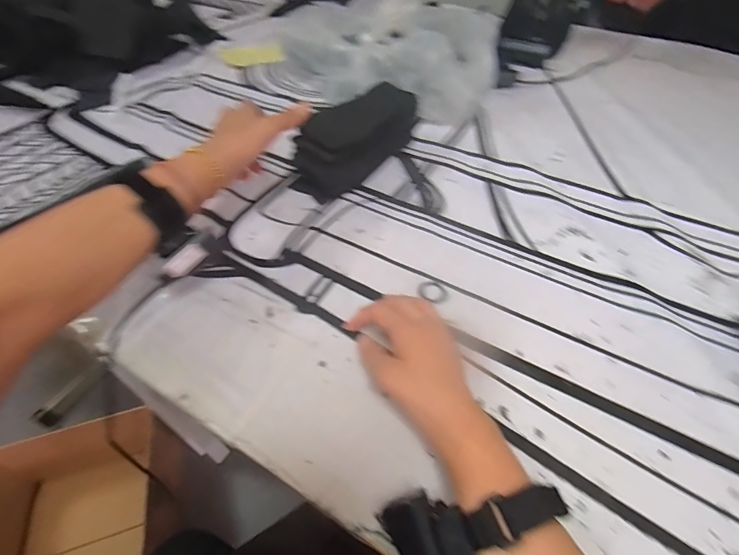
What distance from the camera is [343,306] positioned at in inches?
15.92

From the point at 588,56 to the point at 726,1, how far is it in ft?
0.89

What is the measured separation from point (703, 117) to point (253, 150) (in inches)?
28.96

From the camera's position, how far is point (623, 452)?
31.4cm

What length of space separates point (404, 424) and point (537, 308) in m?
0.19

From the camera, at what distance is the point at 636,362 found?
361mm

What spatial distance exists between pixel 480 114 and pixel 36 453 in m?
1.14

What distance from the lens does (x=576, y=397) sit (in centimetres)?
34.1

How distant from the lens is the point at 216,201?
50.8 cm

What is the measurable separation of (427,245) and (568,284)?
0.521 ft

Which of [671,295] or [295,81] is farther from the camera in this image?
[295,81]

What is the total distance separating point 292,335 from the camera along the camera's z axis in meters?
0.38

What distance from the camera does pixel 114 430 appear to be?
0.90 metres

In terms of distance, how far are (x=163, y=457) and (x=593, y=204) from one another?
1.07 metres

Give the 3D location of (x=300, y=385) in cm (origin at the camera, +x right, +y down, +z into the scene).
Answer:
(-6.2, 9.6, 34.8)

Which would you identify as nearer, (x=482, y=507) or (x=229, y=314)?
(x=482, y=507)

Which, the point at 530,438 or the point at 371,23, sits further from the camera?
the point at 371,23

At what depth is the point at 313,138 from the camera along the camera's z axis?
485 mm

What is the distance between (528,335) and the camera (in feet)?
1.26

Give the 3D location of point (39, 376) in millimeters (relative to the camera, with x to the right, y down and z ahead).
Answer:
(-949, 284, 1118)

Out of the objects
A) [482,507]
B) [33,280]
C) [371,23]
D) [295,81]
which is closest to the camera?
[482,507]

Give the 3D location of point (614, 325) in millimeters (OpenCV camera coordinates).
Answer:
(242, 47, 384)

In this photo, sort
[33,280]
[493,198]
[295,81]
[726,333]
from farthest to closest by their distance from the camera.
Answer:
1. [295,81]
2. [493,198]
3. [726,333]
4. [33,280]
